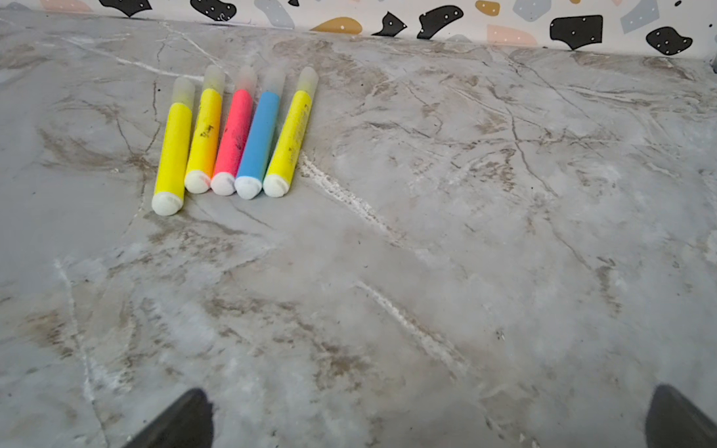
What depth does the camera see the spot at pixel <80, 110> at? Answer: ~362 mm
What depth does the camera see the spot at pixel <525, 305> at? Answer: ~222 mm
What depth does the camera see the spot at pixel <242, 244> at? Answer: ~263 mm
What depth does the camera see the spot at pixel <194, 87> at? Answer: ~370 mm
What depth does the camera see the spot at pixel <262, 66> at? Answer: ~398 mm
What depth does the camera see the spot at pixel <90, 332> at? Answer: ~236 mm
